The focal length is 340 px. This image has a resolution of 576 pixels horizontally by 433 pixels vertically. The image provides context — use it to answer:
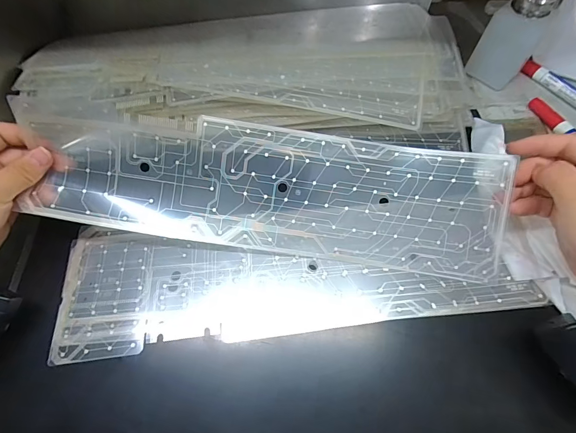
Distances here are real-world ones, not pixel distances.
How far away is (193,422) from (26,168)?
24.8 centimetres

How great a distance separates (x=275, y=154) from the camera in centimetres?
30.6

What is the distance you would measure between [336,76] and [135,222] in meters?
0.241

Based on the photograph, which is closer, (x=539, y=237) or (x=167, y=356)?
(x=167, y=356)

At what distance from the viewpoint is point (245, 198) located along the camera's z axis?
1.014 feet

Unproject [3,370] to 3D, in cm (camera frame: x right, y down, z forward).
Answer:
(-23.0, 12.5, 27.2)

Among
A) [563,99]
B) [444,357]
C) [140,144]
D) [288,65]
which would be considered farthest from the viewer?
[563,99]

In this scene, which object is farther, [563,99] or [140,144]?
[563,99]

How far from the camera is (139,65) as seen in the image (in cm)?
35.3

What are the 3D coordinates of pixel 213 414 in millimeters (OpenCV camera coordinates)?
(-56, 148, 252)

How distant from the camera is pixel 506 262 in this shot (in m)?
0.304

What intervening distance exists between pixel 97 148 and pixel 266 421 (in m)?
0.269

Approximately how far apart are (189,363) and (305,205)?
16.5cm

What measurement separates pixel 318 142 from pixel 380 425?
23.4 cm

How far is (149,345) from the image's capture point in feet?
0.917

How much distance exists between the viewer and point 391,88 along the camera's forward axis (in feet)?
1.122

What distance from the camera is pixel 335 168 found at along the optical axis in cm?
30.9

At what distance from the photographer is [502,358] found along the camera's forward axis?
263 mm

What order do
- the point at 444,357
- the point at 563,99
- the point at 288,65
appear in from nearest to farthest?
the point at 444,357, the point at 288,65, the point at 563,99

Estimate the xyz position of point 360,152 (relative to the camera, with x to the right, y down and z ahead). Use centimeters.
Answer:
(6.6, -5.9, 30.8)

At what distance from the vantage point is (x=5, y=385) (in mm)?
267

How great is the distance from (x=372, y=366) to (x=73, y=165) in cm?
31.4
